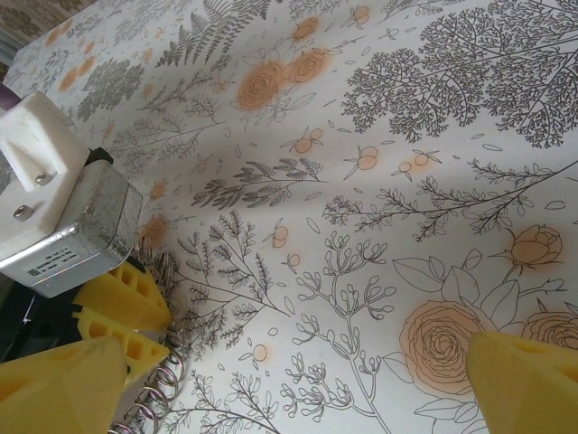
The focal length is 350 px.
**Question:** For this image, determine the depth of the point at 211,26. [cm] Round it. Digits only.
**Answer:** 34

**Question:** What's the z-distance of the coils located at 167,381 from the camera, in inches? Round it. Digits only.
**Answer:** 9

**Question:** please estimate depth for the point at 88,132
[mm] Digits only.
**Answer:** 401

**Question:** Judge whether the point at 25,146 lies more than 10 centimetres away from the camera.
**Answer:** yes

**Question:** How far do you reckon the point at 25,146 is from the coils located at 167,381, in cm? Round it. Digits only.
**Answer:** 16

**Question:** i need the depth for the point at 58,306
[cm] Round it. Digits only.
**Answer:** 16

